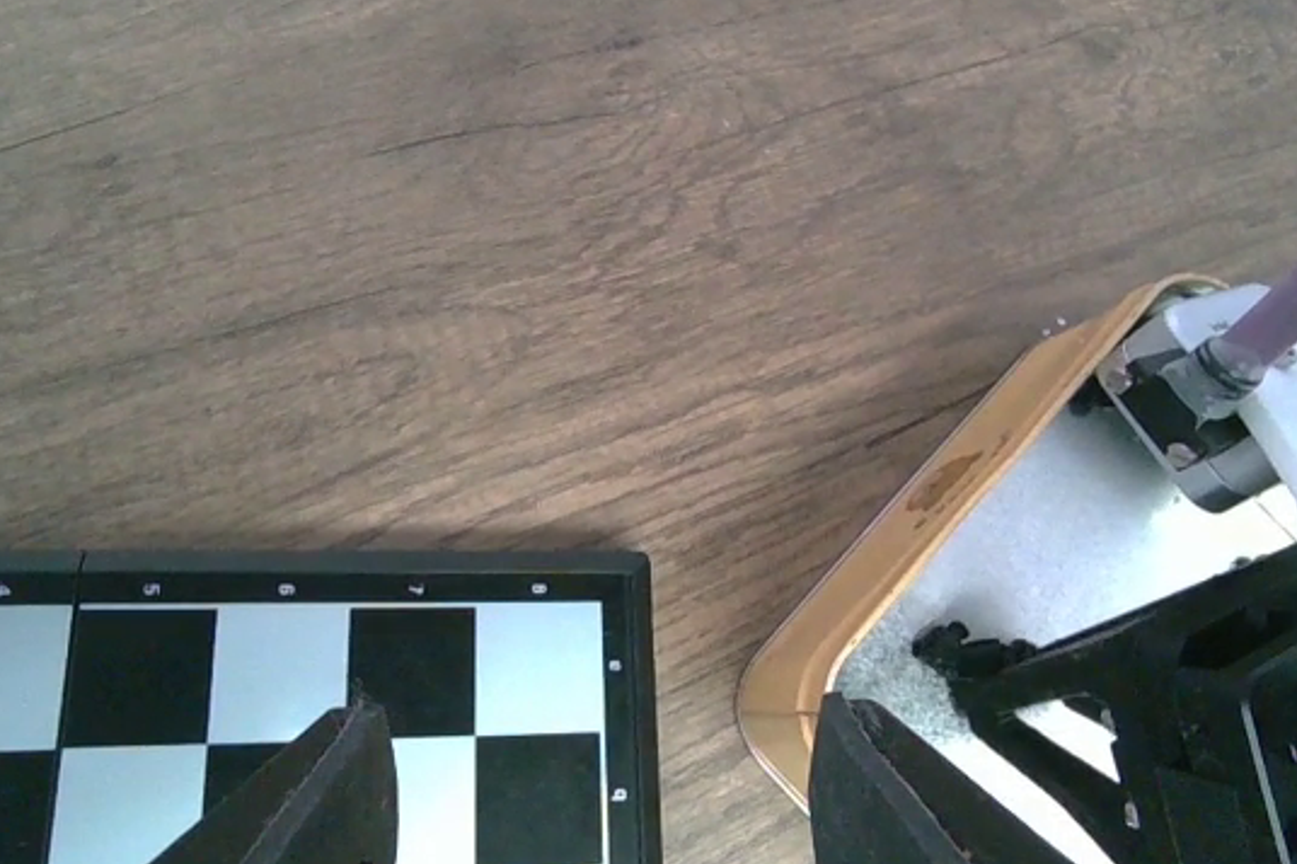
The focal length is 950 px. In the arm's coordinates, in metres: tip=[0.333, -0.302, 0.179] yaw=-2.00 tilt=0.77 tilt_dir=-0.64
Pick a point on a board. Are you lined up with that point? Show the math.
Board: pixel (35, 720)
Spot straight below the gripper: (485, 739)
Offset right in the picture ≈ -0.104 m
Offset up in the picture ≈ 0.004 m
Picture right, in the arm's axes = (cos(yaw), sin(yaw)) = (cos(-2.00), sin(-2.00)) = (-0.416, -0.909)
Picture up, in the arm's axes = (-sin(yaw), cos(yaw)) = (0.909, -0.416)
Move = offset right × picture right + offset up × picture up = -0.104 × (-0.416, -0.909) + 0.004 × (0.909, -0.416) = (0.047, 0.093) m
Target = tip + move = (0.333, -0.302) + (0.047, 0.093) = (0.380, -0.209) m
Distance to move = √(0.047² + 0.093²) = 0.104 m
Lined up (within 0.02 m)? 0.104 ≥ 0.02, so no
